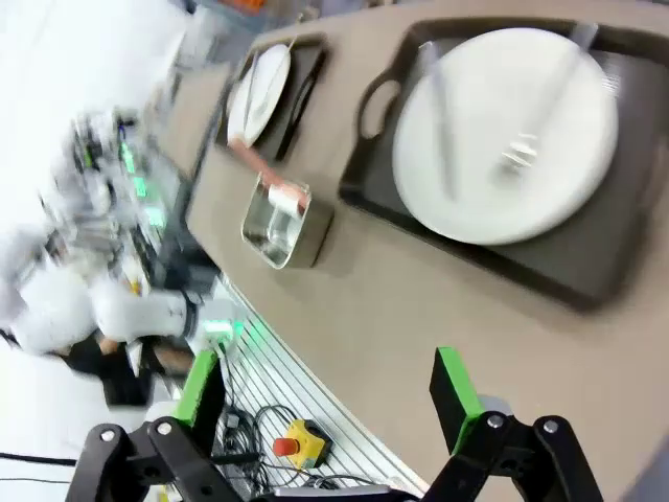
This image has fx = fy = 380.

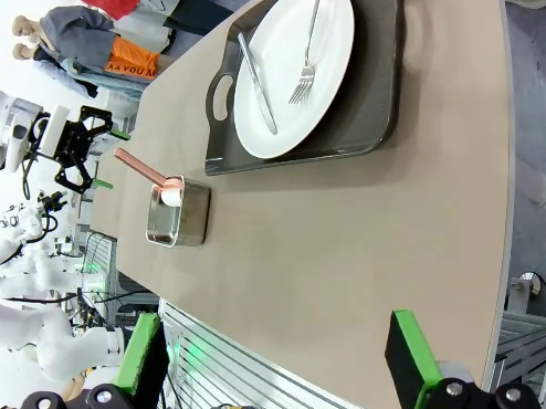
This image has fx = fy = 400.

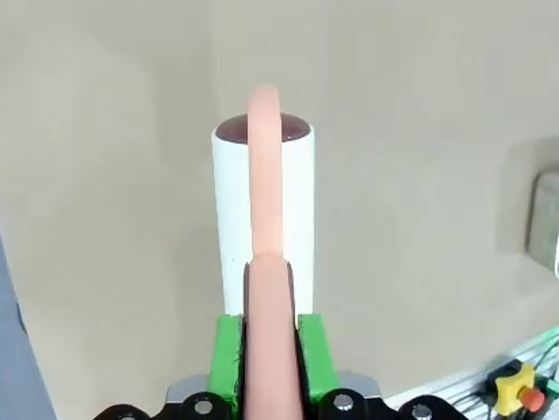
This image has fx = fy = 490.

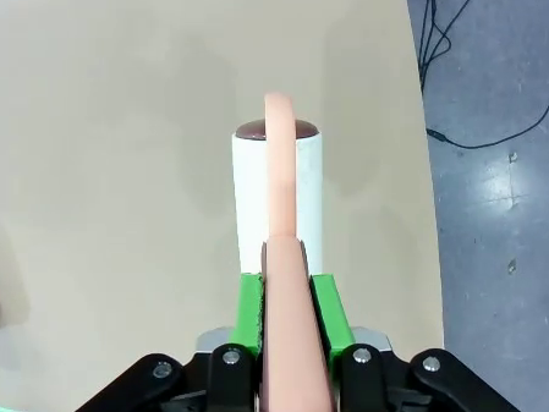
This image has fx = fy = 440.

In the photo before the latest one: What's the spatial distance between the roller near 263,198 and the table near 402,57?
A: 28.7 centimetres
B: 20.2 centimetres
A
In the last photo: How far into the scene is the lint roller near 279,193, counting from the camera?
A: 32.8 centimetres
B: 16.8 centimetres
B
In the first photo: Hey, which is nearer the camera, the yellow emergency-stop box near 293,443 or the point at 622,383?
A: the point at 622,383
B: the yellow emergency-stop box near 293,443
A
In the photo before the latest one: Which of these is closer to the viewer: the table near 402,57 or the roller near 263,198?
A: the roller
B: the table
A
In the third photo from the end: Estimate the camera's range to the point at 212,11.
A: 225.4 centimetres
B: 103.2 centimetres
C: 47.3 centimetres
A
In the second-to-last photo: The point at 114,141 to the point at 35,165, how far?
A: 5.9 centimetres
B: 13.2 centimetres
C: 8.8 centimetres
A
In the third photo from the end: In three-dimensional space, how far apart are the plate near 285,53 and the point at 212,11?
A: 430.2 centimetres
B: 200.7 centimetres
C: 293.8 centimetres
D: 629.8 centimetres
B
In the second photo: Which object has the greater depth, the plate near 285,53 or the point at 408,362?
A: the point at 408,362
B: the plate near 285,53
B
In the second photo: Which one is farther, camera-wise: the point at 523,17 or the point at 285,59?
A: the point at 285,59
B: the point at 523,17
B
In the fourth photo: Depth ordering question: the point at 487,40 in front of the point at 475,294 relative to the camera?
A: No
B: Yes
B
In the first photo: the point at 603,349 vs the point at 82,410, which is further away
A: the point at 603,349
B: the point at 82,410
B
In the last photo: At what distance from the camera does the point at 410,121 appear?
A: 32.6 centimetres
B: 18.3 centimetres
A
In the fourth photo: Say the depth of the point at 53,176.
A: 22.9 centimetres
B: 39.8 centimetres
B
